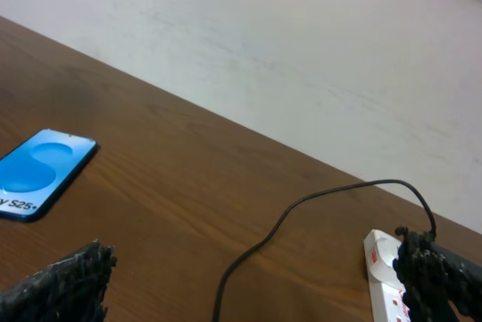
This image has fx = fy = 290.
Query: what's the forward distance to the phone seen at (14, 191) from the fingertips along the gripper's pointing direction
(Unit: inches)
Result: about 6.9 in
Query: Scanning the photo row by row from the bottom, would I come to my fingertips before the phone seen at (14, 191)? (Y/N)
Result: Y
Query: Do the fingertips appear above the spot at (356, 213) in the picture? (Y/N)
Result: N
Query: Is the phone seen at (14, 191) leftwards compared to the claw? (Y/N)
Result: Y
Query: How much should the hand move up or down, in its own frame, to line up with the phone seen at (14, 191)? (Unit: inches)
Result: 3.0 in down
